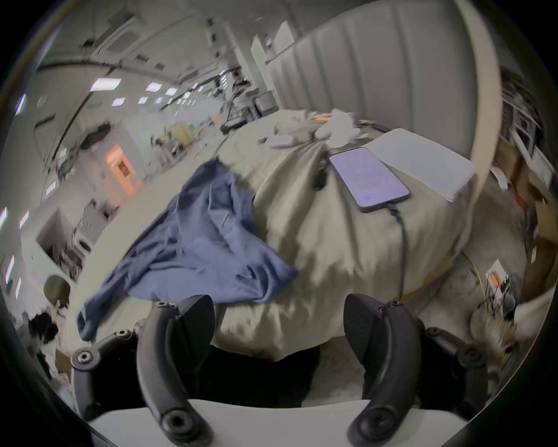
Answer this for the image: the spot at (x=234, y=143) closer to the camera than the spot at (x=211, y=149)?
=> Yes
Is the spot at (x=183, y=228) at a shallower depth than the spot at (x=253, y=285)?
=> No
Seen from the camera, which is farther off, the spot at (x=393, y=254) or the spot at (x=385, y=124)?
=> spot at (x=385, y=124)
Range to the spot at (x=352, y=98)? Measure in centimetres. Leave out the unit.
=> 35.8
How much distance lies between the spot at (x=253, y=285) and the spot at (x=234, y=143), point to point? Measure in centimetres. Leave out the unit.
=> 68.5
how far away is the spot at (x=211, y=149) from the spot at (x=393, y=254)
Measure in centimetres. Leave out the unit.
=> 96.6
